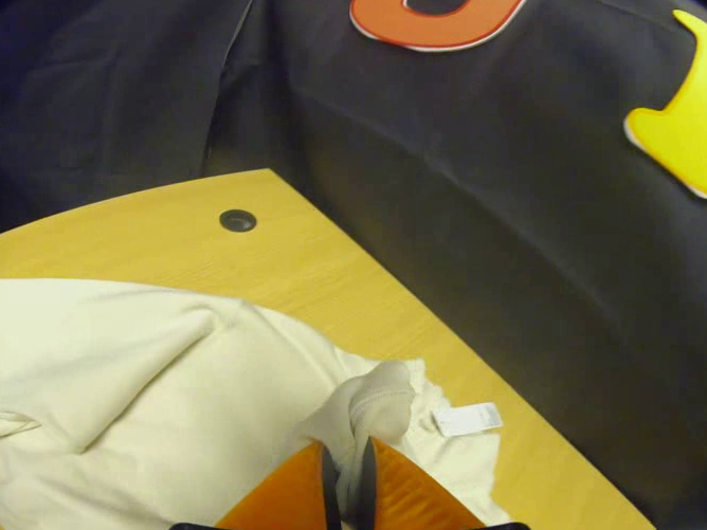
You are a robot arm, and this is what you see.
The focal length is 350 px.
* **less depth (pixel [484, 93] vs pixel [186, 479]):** pixel [186, 479]
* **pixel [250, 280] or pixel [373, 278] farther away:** pixel [373, 278]
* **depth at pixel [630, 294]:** 26.3 cm
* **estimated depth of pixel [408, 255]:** 46.4 cm
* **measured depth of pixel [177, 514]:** 16.2 cm
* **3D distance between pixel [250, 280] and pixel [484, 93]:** 36.7 cm
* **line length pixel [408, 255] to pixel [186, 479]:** 39.7 cm
